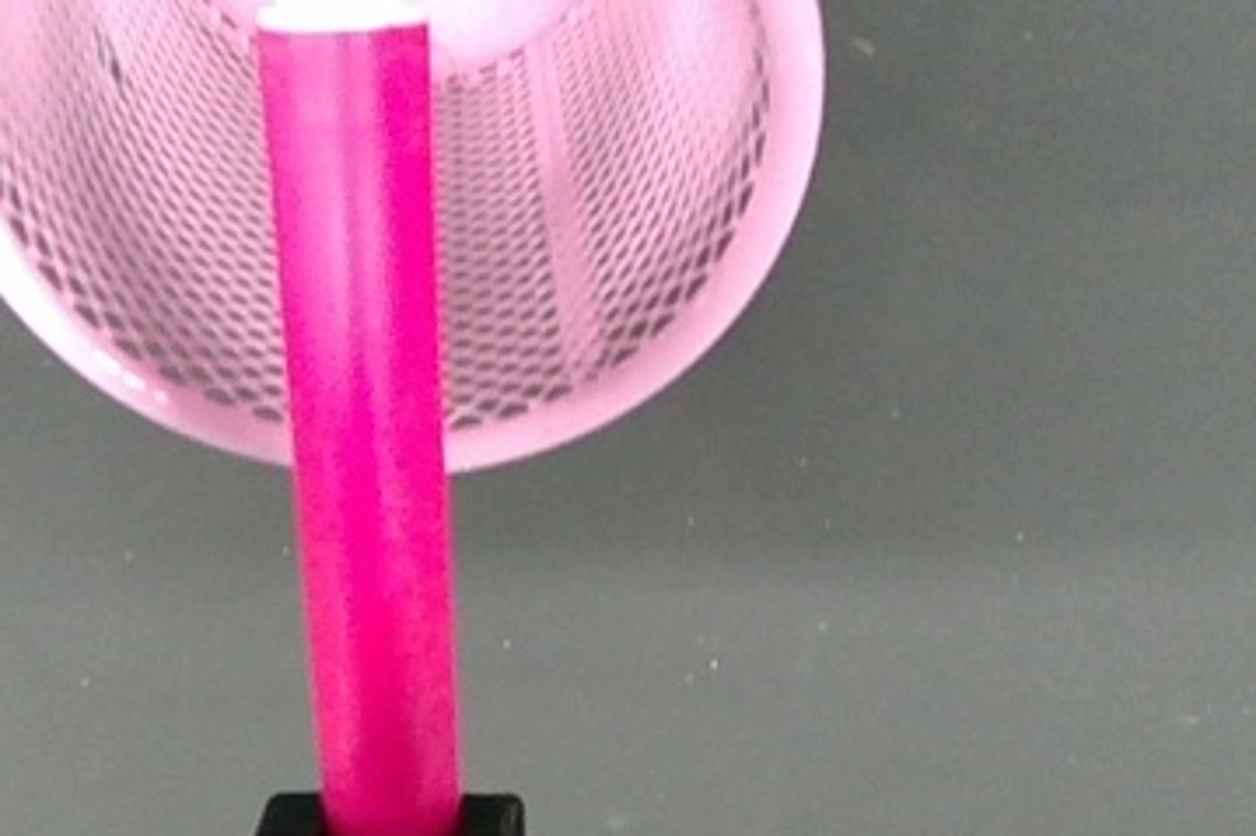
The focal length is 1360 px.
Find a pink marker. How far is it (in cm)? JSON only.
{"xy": [344, 36], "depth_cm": 11.4}
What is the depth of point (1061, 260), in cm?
26.8
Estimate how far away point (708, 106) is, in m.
0.161
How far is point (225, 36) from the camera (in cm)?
22.4
